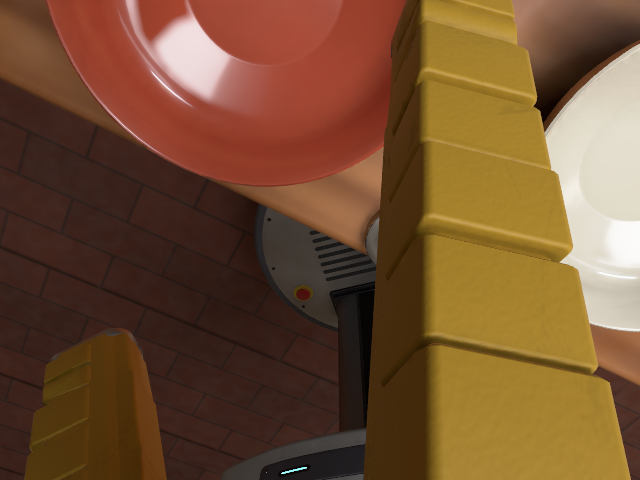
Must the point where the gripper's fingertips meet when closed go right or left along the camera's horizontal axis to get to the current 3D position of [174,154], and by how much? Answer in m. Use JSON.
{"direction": "left", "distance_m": 0.084}

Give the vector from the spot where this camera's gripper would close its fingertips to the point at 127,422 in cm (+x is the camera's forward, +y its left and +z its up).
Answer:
(-2.8, 4.7, -2.4)

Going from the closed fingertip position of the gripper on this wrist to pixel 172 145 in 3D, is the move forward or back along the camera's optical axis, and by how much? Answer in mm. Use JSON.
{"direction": "forward", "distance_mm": 143}

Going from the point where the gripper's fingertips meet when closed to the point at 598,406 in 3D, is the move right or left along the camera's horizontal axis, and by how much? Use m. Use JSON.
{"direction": "right", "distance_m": 0.017}

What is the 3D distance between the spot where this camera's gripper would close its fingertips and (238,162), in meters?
0.171

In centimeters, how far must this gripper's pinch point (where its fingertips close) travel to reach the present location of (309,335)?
155.9

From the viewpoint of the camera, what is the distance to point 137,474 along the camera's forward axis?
0.099 metres

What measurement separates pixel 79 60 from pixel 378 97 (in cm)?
15.1

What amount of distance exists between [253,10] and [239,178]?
0.091 m

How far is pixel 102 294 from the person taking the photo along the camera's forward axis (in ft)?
5.267

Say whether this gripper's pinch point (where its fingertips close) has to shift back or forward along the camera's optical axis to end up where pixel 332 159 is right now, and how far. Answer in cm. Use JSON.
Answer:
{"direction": "forward", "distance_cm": 14.5}

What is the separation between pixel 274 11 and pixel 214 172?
93mm

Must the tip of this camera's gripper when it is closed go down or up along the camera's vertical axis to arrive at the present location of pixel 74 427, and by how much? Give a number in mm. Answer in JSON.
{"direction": "down", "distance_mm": 26}

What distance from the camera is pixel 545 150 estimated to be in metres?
0.066

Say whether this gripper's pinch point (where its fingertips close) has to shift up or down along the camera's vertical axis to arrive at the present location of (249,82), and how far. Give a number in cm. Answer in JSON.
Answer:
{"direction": "up", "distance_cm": 10.4}

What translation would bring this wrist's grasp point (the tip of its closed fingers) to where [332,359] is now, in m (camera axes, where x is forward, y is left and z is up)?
(1.583, -0.034, -0.374)

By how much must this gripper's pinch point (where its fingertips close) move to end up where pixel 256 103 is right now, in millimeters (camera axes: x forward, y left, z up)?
(164, 43, 92)

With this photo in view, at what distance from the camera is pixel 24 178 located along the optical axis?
1410 mm

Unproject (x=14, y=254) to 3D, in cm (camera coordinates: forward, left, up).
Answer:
(153.6, 88.4, -4.2)

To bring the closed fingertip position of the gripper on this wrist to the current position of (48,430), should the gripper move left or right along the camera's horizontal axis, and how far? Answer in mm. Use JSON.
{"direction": "left", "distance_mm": 65}
